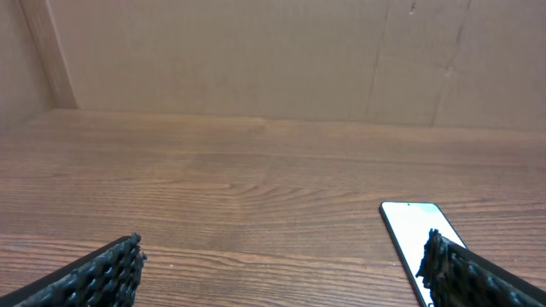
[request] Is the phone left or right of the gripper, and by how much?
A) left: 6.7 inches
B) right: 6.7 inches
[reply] B) right: 6.7 inches
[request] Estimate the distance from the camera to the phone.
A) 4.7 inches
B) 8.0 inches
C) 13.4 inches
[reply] C) 13.4 inches
